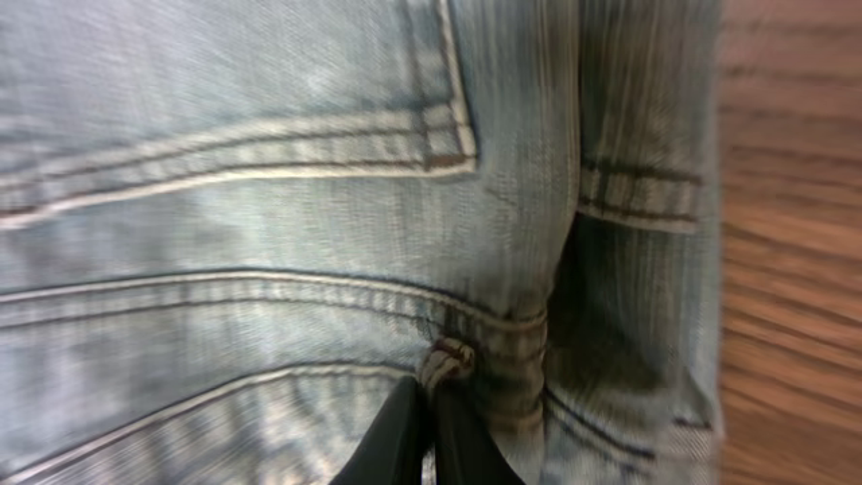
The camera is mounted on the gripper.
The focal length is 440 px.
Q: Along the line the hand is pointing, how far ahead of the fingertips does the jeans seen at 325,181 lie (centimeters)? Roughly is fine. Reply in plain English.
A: Along the tool axis, the jeans seen at 325,181 sits beyond the tool tip by 5 centimeters.
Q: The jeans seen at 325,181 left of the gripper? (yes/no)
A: yes
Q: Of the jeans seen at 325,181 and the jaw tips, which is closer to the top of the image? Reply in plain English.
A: The jeans seen at 325,181 is nearer the top of the image than the jaw tips.
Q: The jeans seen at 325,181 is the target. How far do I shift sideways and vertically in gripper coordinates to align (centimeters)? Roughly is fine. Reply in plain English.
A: To line the gripper up with the jeans seen at 325,181 in its own frame, it should move 3 centimeters to the left and 3 centimeters up.
